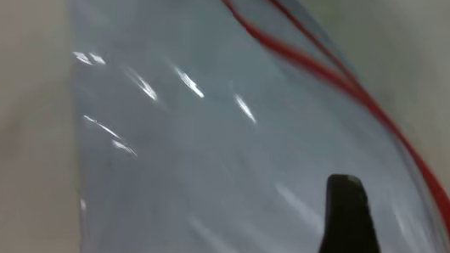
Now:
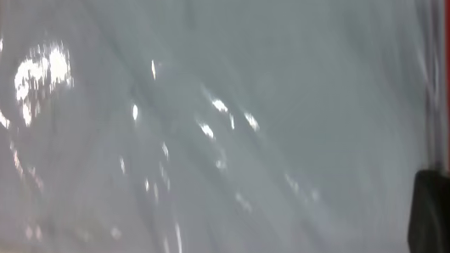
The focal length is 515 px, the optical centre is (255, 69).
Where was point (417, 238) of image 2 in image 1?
on the gripper
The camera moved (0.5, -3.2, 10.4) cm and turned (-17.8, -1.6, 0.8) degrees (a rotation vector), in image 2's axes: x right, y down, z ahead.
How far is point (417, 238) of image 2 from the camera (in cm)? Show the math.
Same point in image 1: it moves with the camera, so can't triangulate
Estimated depth ≈ 12.6 cm
